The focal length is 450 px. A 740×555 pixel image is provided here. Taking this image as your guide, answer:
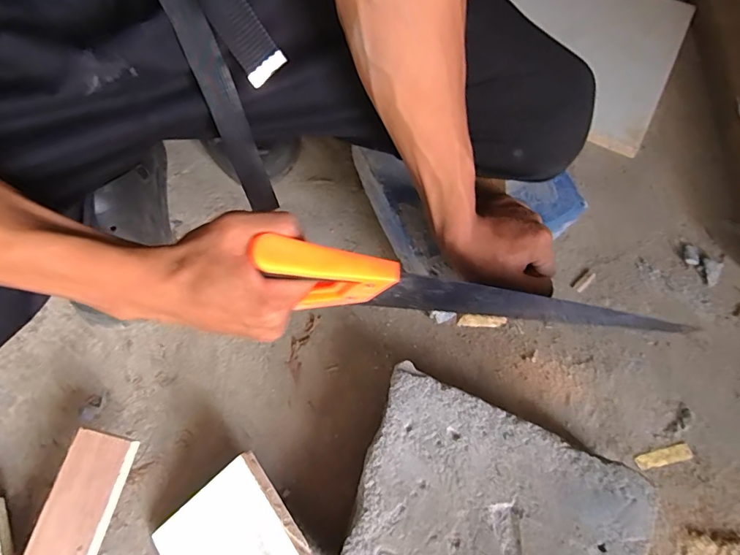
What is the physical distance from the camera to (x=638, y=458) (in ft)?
1.510

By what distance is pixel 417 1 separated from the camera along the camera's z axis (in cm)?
26.1

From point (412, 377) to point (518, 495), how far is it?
0.441 ft

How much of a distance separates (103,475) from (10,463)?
152mm

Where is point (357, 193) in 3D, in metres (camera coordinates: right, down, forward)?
(-0.016, -0.112, 0.595)

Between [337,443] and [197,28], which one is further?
[337,443]

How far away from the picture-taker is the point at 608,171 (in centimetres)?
59.5

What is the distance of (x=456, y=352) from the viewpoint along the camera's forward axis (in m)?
0.511

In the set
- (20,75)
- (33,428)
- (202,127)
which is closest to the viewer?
(20,75)

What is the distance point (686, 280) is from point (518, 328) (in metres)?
0.211

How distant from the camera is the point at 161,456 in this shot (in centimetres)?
48.2

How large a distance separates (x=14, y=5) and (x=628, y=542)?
2.035 feet

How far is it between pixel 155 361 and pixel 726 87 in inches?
31.75

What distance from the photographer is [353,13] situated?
10.62 inches

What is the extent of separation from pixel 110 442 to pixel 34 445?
5.27 inches

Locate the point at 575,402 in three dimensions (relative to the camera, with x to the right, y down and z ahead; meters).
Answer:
(0.223, 0.135, 0.484)

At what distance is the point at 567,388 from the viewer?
1.604ft

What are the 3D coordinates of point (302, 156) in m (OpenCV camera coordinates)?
(-0.093, -0.167, 0.618)

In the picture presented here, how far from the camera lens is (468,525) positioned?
38.1 centimetres

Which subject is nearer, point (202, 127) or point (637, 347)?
point (202, 127)

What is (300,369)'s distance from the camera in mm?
510

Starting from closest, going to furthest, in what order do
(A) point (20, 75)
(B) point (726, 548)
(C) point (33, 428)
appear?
(A) point (20, 75) → (B) point (726, 548) → (C) point (33, 428)
